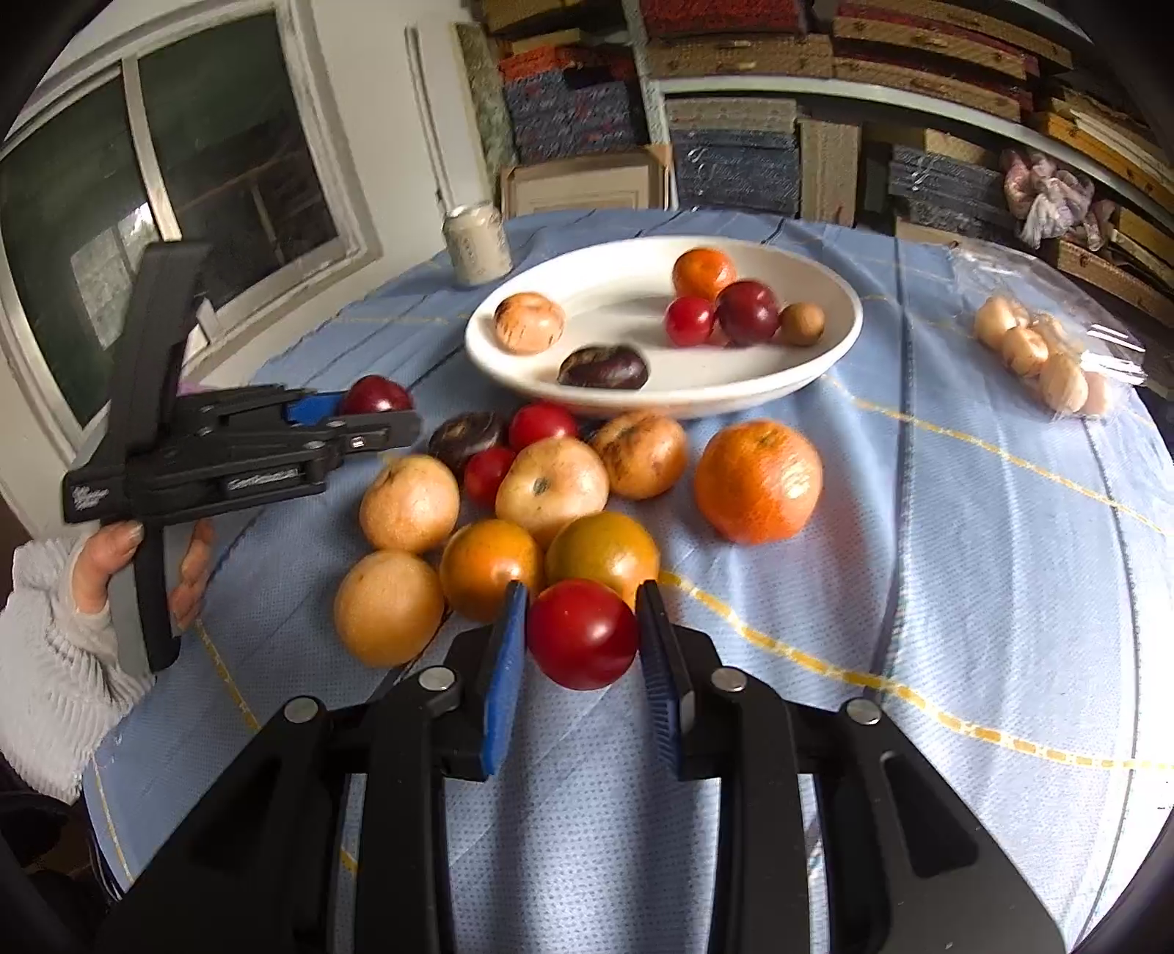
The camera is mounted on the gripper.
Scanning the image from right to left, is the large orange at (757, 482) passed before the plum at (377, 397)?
yes

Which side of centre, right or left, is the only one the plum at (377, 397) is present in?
left

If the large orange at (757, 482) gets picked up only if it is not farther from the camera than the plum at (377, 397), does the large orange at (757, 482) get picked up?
yes

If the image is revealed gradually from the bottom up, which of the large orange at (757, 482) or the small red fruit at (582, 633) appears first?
the small red fruit

